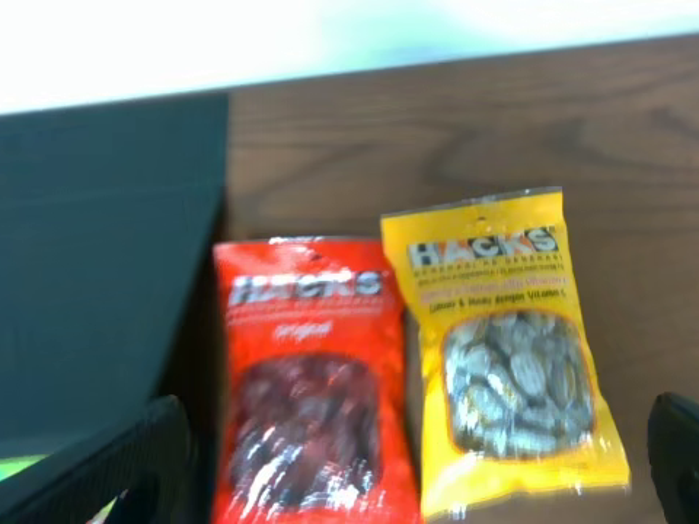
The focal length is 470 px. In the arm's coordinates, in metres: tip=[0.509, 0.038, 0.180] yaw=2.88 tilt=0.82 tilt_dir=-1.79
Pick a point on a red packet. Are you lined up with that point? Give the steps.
Red packet: pixel (313, 467)
Going straight down, the gripper lands at: (423, 445)
Gap right in the picture ≈ -0.055 m
Gap up in the picture ≈ -0.012 m
Picture right, in the arm's axes = (cos(yaw), sin(yaw)) = (cos(2.88), sin(2.88)) = (-0.966, 0.259)
Picture up, in the arm's axes = (-sin(yaw), cos(yaw)) = (-0.259, -0.966)
Move = gap right × picture right + gap up × picture up = -0.055 × (-0.966, 0.259) + (-0.012) × (-0.259, -0.966) = (0.056, -0.003) m
Target = tip + move = (0.509, 0.038) + (0.056, -0.003) = (0.565, 0.035) m
Distance to move = √(0.056² + (-0.003)²) = 0.056 m
Lined up (within 0.02 m)? 0.056 ≥ 0.02, so no
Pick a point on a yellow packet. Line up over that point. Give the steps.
Yellow packet: pixel (520, 435)
Going straight down, the gripper lands at: (423, 445)
Gap right in the picture ≈ 0.049 m
Gap up in the picture ≈ 0.005 m
Picture right, in the arm's axes = (cos(yaw), sin(yaw)) = (cos(2.88), sin(2.88)) = (-0.966, 0.259)
Picture up, in the arm's axes = (-sin(yaw), cos(yaw)) = (-0.259, -0.966)
Move = gap right × picture right + gap up × picture up = 0.049 × (-0.966, 0.259) + 0.005 × (-0.259, -0.966) = (-0.049, 0.008) m
Target = tip + move = (0.509, 0.038) + (-0.049, 0.008) = (0.460, 0.046) m
Distance to move = √((-0.049)² + 0.008²) = 0.050 m
Lined up to begin with (within 0.02 m)? 0.050 ≥ 0.02, so no
